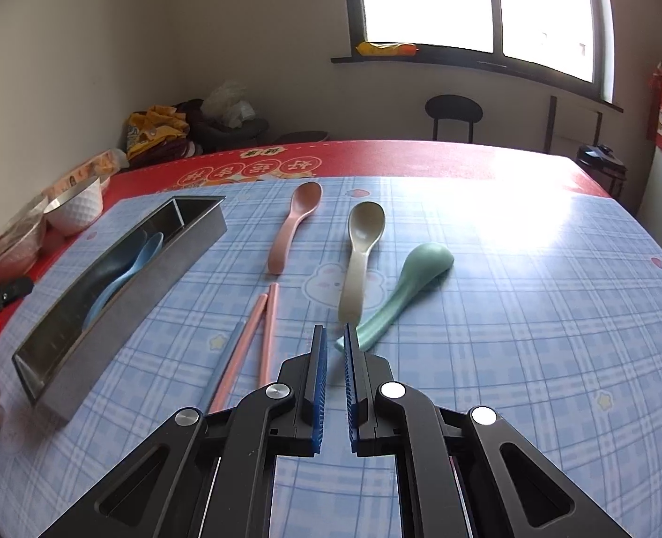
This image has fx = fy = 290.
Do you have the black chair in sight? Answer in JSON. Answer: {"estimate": true}
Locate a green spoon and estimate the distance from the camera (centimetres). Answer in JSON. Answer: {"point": [403, 293], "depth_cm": 21}
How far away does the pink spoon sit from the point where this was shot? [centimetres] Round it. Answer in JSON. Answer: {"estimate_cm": 28}
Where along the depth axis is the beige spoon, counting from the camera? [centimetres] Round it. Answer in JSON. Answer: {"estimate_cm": 23}
